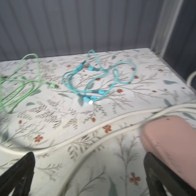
Forward distance along the tool axis, fingertips to the pink block at (x=184, y=152)? (Unit: mm) Just the number. 35
For the next grasp on the pink block at (x=184, y=152), shift left or shift right? right
